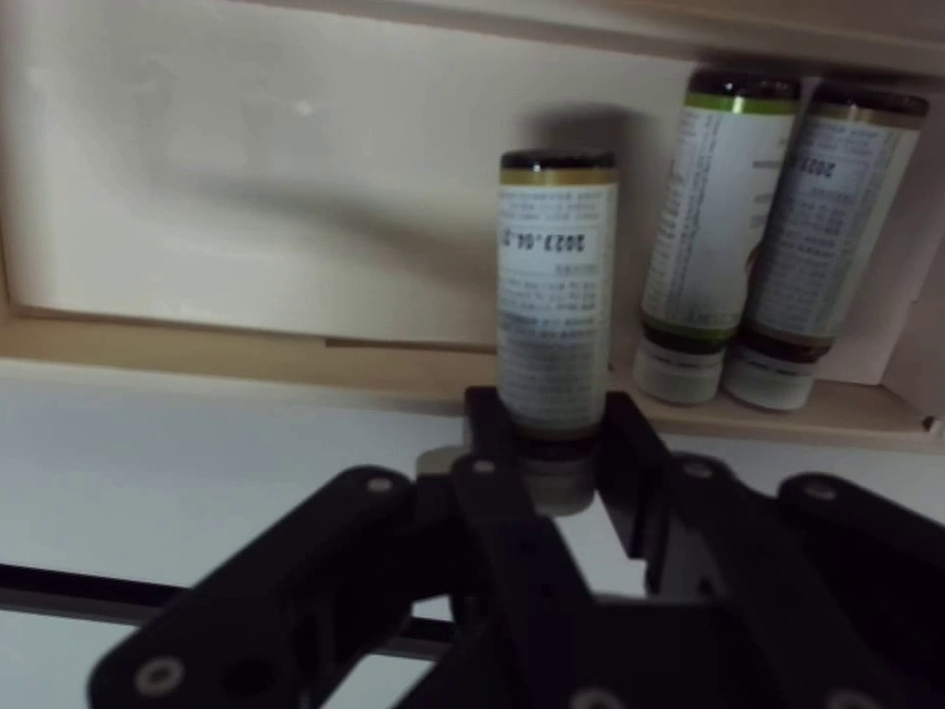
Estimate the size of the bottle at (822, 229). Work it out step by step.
Real span: about 7.7 cm
Edges: (756, 405), (874, 91)
Span in the image = sqrt((874 - 756)^2 + (405 - 91)^2) = 335 px
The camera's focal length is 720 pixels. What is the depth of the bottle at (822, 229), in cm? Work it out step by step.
Depth = focal length * real span / span in the image = 720 * 7.7 / 335 = 16.5 cm
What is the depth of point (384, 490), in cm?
11.9
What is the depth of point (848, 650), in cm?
7.7
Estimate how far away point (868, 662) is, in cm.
7.5
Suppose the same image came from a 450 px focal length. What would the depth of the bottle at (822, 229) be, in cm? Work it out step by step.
Depth = focal length * real span / span in the image = 450 * 7.7 / 335 = 10.3 cm
